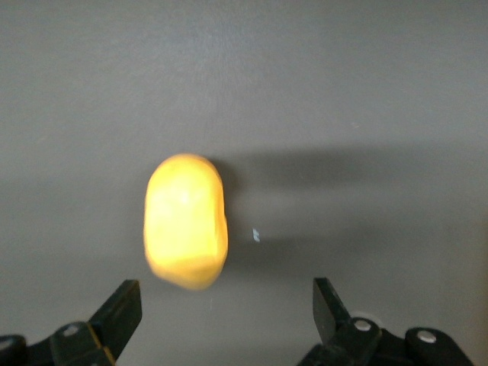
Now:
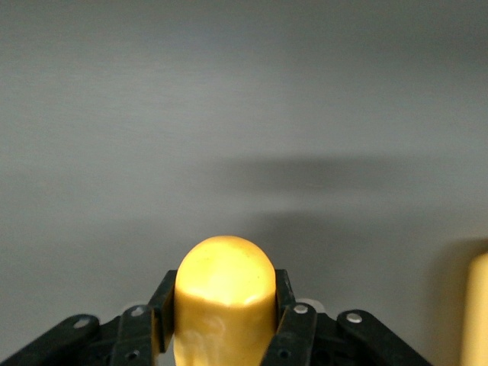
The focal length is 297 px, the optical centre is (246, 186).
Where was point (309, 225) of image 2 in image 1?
[346, 169]
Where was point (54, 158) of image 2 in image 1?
[56, 105]
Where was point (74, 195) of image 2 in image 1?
[80, 148]
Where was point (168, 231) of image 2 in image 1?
hidden
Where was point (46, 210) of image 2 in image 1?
[51, 166]
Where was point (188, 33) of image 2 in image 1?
out of view
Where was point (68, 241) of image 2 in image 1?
[77, 200]
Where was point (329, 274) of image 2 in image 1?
[370, 226]
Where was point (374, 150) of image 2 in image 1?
[421, 76]
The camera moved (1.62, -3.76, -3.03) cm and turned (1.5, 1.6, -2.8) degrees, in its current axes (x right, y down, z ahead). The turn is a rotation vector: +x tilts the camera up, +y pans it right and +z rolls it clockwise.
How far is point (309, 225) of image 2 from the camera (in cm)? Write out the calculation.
Match in image 1: (346, 169)
Lens distortion: small
Without the rotation = (346, 169) rotated by (-1.5, -1.6, 2.8) degrees = (337, 182)
Disparity in y = 182 - 225 = -43 px
Pixels from centre = 182 - 186 = -4 px
Depth = (focal length * move down - pixels from centre * move ahead) / disparity = (297 * (-3.76) - (-4) * (-3.03)) / (-43) = (-1116.72 - 12.12) / (-43) = -1128.84 / (-43) = 26.3 cm
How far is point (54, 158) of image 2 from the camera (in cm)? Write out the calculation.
Match in image 1: (56, 105)
Lens distortion: small
Without the rotation = (56, 105) rotated by (-1.5, -1.6, 2.8) degrees = (50, 102)
Disparity in y = 102 - 158 = -56 px
Pixels from centre = 102 - 186 = -84 px
Depth = (focal length * move down - pixels from centre * move ahead) / disparity = (297 * (-3.76) - (-84) * (-3.03)) / (-56) = (-1116.72 - 254.52) / (-56) = -1371.24 / (-56) = 24.5 cm
